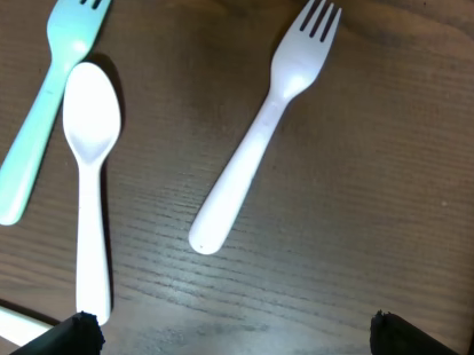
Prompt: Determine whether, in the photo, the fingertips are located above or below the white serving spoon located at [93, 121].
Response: The fingertips appear below the white serving spoon located at [93, 121] in the photo.

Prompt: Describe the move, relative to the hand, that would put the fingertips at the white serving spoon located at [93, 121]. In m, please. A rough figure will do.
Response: The fingertips need to go 0.08 meters to the left, 0.02 meters up and 0.14 meters forward.

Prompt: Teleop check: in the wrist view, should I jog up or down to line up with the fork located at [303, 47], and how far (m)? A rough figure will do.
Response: It's 0.06 meters up.

